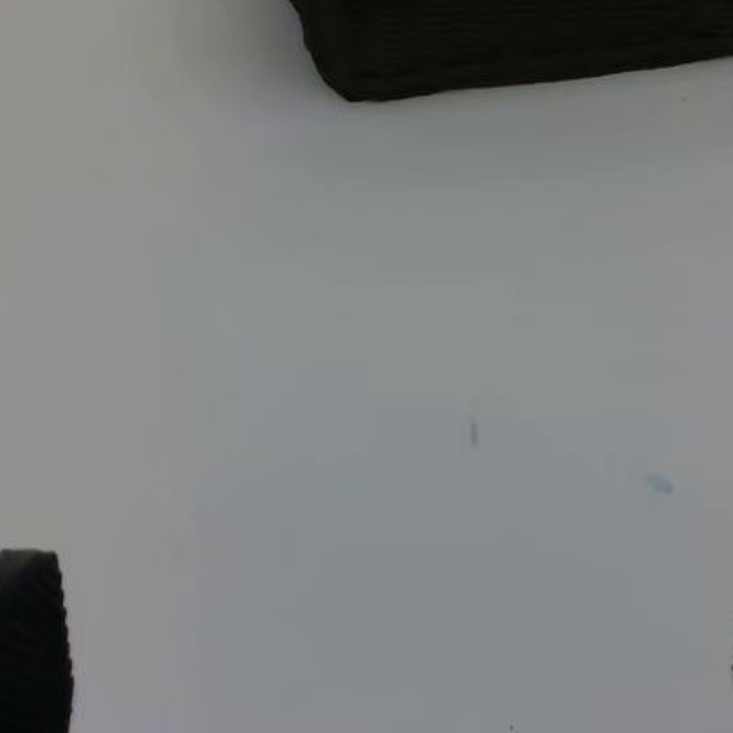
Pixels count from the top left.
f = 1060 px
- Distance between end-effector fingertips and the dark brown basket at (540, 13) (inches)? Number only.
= 14.8
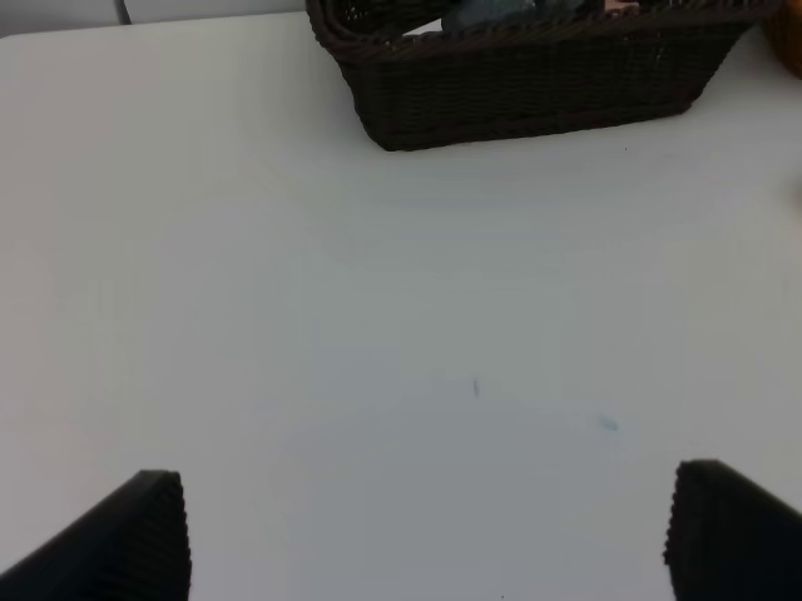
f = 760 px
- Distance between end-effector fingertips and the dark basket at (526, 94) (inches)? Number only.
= 15.0
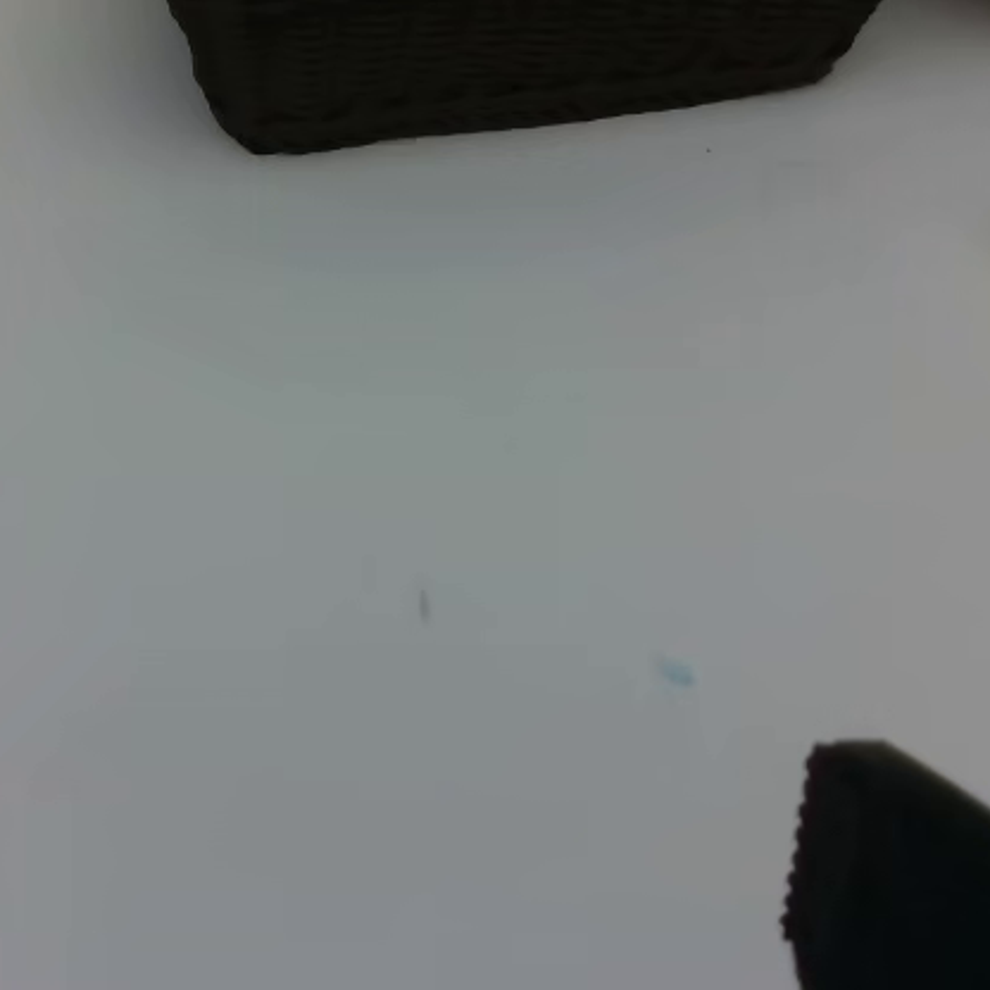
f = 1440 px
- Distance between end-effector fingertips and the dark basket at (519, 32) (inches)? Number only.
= 14.8
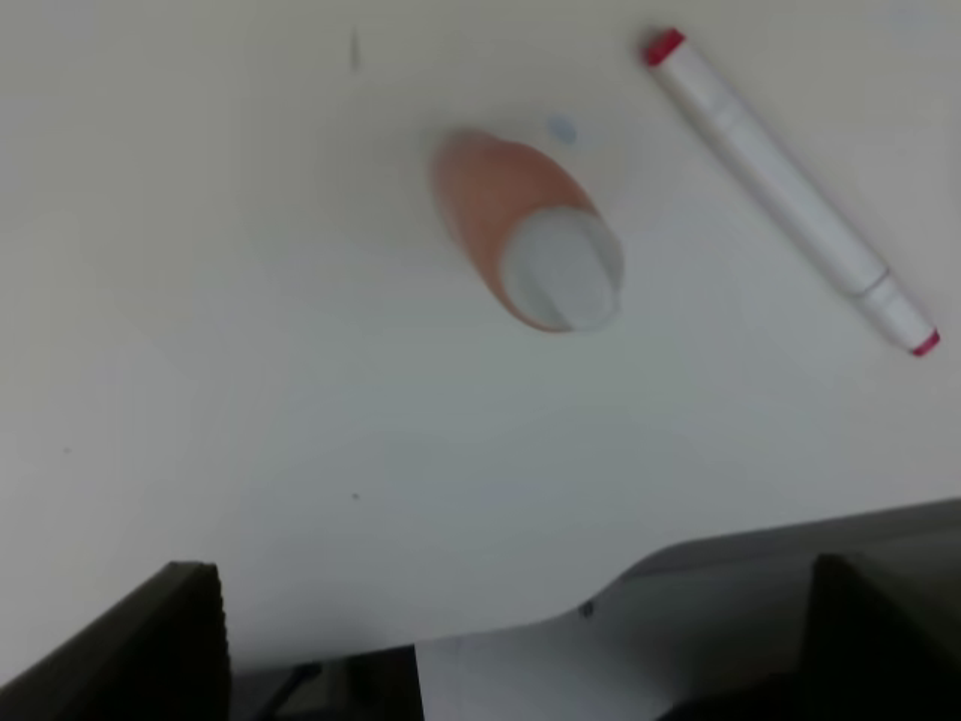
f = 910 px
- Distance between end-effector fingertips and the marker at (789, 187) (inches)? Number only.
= 7.6
